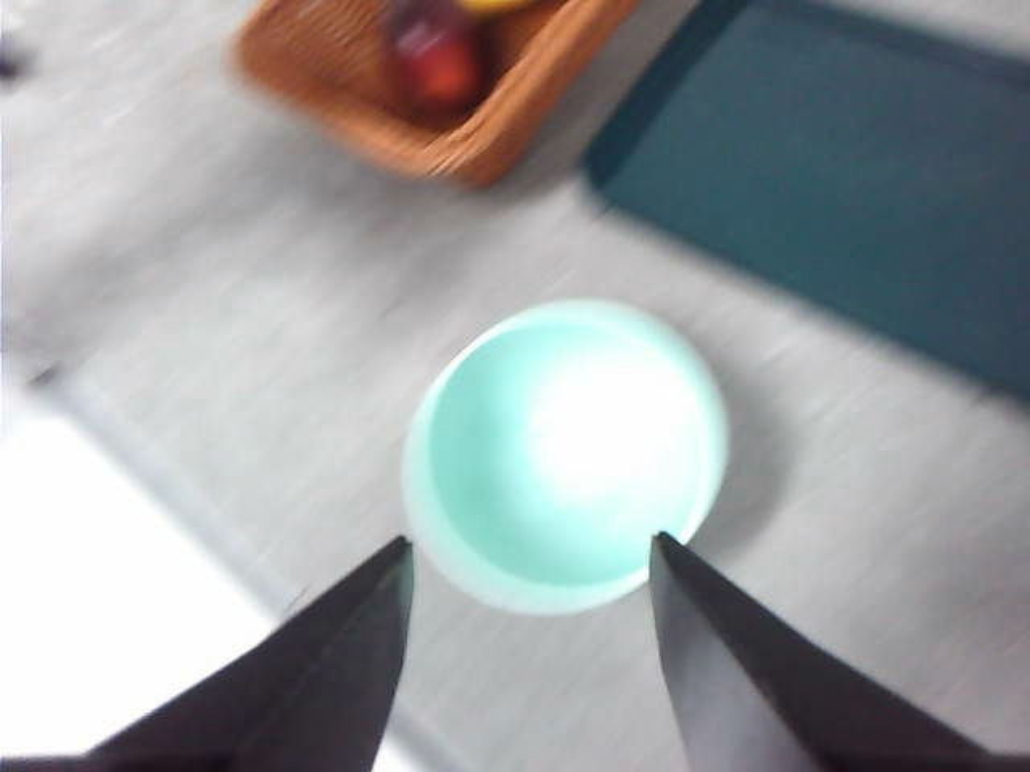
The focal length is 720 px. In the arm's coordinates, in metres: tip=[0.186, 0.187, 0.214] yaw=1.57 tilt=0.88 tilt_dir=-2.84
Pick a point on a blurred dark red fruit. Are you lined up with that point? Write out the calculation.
Blurred dark red fruit: pixel (438, 66)
Spot straight below the gripper: (690, 663)
Offset right in the picture ≈ -0.093 m
Offset up in the picture ≈ 0.287 m
Picture right, in the arm's axes = (cos(yaw), sin(yaw)) = (cos(1.57), sin(1.57)) = (0.001, 1.000)
Picture up, in the arm's axes = (-sin(yaw), cos(yaw)) = (-1.000, 0.001)
Move = offset right × picture right + offset up × picture up = -0.093 × (0.001, 1.000) + 0.287 × (-1.000, 0.001) = (-0.287, -0.093) m
Goal = tip + move = (0.186, 0.187) + (-0.287, -0.093) = (-0.101, 0.094) m
Length of the move = √((-0.287)² + (-0.093)²) = 0.302 m
Lined up (within 0.02 m)? 0.302 ≥ 0.02, so no
